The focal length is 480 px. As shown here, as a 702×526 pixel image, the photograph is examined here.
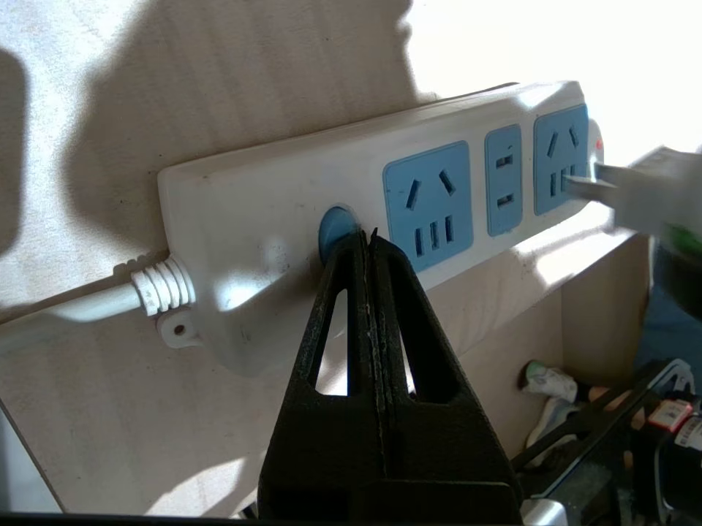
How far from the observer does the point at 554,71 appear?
22.2 cm

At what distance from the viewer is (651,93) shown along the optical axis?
288 mm

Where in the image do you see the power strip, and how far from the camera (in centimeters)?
(366, 204), 13.3 centimeters

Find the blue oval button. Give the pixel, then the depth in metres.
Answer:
[332, 226], 0.126 metres

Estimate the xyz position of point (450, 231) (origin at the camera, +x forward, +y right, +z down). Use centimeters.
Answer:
(15.7, 3.2, -1.0)

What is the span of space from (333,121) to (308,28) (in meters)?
0.027

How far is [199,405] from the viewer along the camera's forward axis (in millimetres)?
139

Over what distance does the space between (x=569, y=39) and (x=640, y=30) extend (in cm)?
7.2

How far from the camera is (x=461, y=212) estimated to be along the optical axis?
0.518ft

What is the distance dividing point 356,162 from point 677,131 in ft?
0.986

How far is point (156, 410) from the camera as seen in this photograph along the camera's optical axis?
0.429ft

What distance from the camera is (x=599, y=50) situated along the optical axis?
24.2 centimetres

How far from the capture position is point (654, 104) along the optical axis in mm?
295

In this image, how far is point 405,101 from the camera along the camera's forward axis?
0.162m

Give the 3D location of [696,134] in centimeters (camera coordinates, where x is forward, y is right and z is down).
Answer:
(34.9, 24.4, -9.1)

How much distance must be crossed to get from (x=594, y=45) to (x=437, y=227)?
157mm
